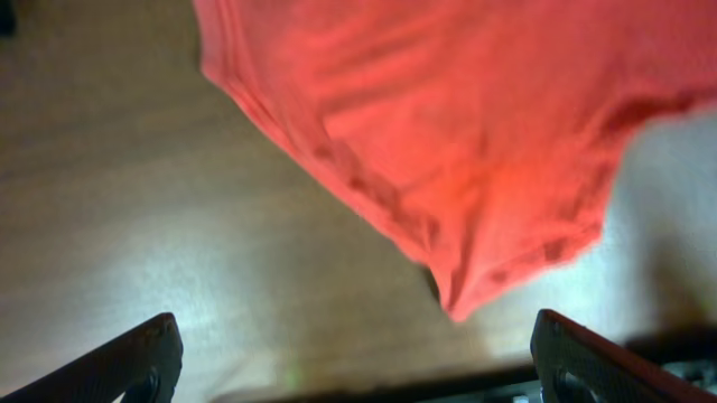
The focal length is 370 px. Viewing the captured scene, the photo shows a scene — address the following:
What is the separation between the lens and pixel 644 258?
0.342 meters

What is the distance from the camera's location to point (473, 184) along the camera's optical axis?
0.305m

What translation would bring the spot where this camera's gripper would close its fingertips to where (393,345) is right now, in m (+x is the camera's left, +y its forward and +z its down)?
(-0.037, 0.284, 0.116)

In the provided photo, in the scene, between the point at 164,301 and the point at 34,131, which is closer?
the point at 34,131

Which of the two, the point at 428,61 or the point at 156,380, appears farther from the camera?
the point at 428,61

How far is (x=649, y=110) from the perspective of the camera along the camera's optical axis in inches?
11.16

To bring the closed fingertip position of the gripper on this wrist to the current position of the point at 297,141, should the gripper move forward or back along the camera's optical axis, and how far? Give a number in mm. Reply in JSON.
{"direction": "forward", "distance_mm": 191}

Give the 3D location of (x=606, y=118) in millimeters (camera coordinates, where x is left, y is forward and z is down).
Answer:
(-196, 285, -67)

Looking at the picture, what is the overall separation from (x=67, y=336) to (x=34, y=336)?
33mm

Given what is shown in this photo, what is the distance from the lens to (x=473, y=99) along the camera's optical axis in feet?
0.905

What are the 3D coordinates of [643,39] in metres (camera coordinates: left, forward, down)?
(-0.207, 0.261, -0.118)

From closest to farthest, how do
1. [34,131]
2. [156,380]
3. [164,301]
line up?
[156,380] < [34,131] < [164,301]

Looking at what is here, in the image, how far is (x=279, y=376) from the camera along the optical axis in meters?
0.394

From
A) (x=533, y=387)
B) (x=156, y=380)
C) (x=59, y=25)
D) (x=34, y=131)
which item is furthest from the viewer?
(x=533, y=387)

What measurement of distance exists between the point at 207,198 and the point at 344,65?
6.18 inches

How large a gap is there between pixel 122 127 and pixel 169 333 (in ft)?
0.827

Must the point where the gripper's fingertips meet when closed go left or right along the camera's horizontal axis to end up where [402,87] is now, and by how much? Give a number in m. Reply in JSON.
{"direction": "right", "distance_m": 0.033}

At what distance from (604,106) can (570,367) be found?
272 mm

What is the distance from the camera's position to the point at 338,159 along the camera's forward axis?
0.293 m

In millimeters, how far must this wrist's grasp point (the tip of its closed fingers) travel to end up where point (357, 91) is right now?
209

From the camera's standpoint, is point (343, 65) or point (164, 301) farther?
point (164, 301)

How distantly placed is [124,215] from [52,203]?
0.060 meters

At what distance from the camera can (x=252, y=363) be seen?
0.385 metres

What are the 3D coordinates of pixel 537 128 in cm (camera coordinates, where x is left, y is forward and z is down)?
(-14.1, 28.7, -5.9)

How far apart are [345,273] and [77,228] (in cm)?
23.8

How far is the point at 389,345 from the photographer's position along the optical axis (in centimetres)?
38.0

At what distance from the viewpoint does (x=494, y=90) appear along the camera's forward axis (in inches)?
10.77
